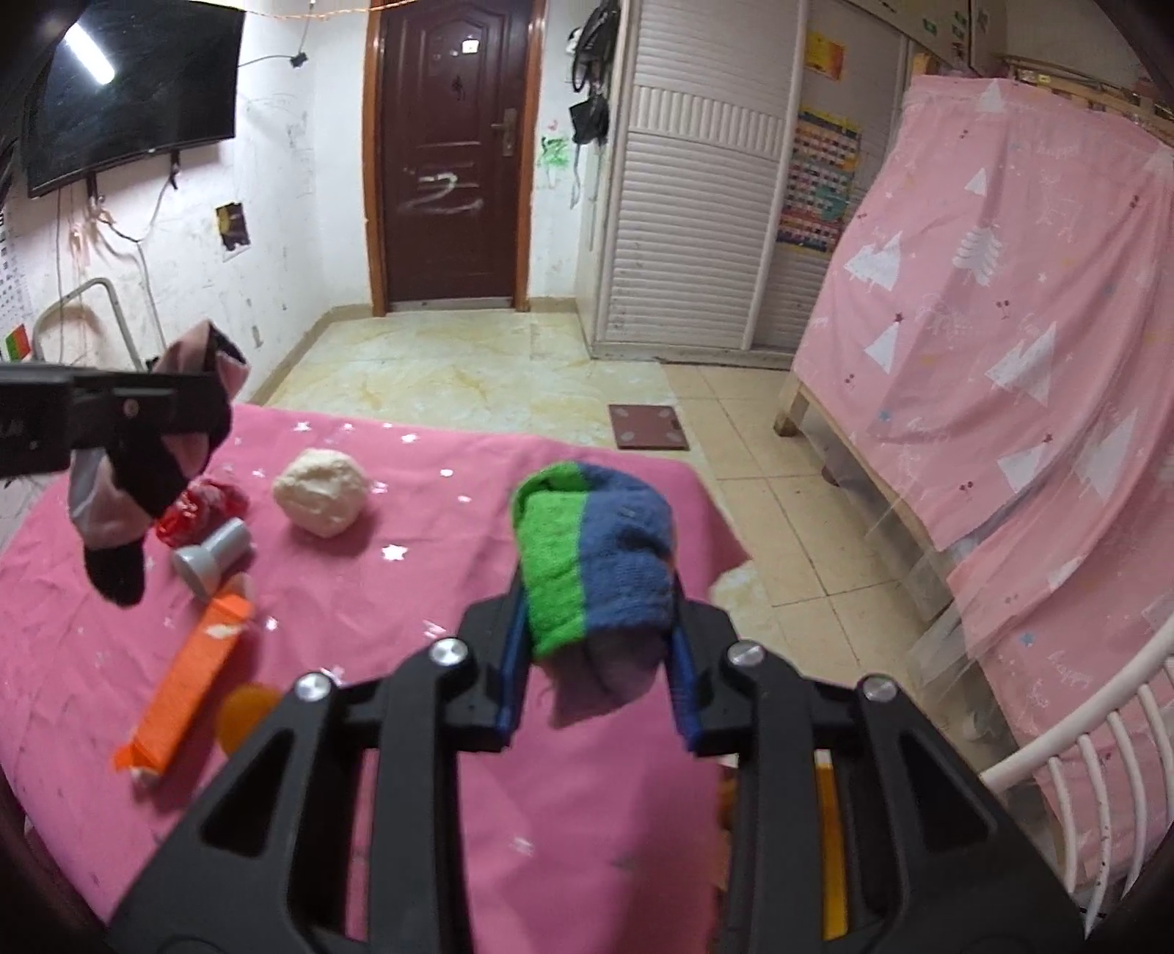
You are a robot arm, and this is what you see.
Taking the cloth @ [593, 531] as the fixed target, in which direction, right or left, must the paper ball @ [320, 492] travel within the frame?
(A) right
(B) left
A
Does the paper ball have to move farther from or closer to the camera to get to the cloth @ [593, 531]?
(A) farther
(B) closer
B
If the fingers spread to 70 millimeters, is the cloth @ [593, 531] too wide for them?
(A) No
(B) Yes
A
